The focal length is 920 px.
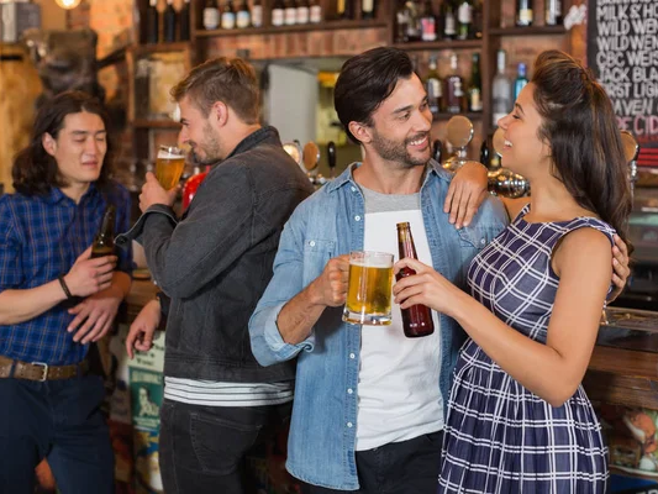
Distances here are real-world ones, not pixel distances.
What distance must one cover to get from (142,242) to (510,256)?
101cm

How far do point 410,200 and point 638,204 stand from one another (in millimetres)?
3204

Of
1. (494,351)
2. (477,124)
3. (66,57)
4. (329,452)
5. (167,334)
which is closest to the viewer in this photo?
(494,351)

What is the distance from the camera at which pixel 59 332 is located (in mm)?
2761

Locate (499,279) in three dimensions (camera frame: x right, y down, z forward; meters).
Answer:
(0.32, 0.06, 1.74)

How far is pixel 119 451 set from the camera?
3257 millimetres

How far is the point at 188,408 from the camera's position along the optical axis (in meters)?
2.24

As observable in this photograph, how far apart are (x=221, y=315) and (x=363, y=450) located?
1.78ft

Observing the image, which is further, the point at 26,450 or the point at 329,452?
the point at 26,450

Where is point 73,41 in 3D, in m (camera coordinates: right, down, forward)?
(-1.87, -1.50, 6.78)

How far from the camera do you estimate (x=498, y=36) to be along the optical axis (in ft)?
18.0

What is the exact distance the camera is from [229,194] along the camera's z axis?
7.15 feet

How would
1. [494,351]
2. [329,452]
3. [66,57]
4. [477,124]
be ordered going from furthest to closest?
[66,57], [477,124], [329,452], [494,351]

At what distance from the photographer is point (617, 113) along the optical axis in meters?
4.73

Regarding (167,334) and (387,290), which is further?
(167,334)

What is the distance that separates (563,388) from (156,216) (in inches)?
46.1

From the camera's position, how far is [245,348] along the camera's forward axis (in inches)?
88.8

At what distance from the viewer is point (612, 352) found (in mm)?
2229

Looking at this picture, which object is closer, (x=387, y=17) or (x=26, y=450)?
(x=26, y=450)

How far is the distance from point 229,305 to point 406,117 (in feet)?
2.20

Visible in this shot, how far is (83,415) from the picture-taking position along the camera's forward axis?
110 inches

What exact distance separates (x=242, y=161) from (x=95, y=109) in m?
0.86

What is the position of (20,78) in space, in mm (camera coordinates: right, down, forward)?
(-2373, -1296, 7133)
